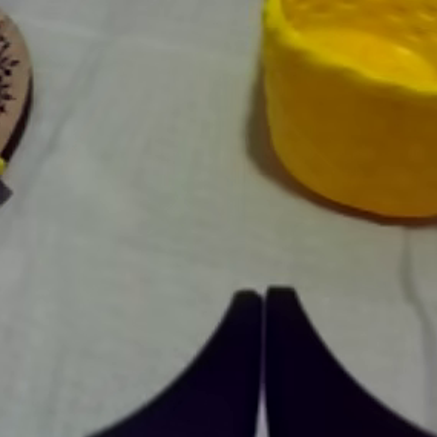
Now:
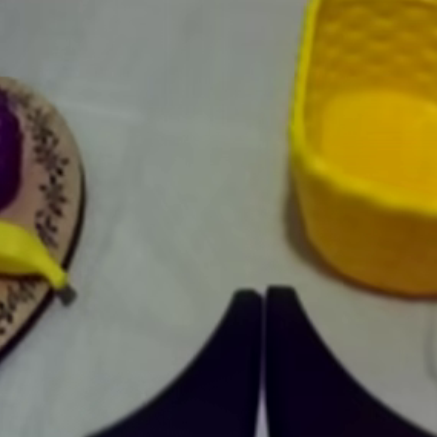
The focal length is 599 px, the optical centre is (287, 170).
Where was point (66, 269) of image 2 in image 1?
[3, 160]
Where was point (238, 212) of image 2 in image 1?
[196, 125]
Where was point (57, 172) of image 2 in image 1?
[4, 72]
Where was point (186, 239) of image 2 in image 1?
[138, 147]
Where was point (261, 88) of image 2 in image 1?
[226, 19]
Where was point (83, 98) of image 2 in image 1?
[39, 15]
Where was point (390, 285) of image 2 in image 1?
[362, 202]
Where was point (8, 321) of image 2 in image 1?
out of view
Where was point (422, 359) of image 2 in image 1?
[399, 284]
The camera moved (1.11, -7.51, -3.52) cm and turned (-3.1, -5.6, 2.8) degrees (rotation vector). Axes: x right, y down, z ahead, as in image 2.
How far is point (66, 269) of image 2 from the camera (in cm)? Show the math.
In image 1: (3, 160)
Lens distortion: too large to triangulate
Estimated depth ≈ 36.3 cm
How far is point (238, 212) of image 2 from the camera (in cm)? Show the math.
In image 1: (196, 125)
Lens distortion: small
With the camera's turn undone = (196, 125) rotated by (3.1, 5.6, -2.8) degrees = (252, 96)
Shift in y = 96 − 212 = -116 px
Pixels from centre = 96 − 170 = -74 px
Depth = (focal length × move down − pixels from centre × move ahead) / shift = (599 × (-7.51) − (-74) × (-3.52)) / (-116) = (-4498.49 − 260.48) / (-116) = -4758.97 / (-116) = 41.0 cm
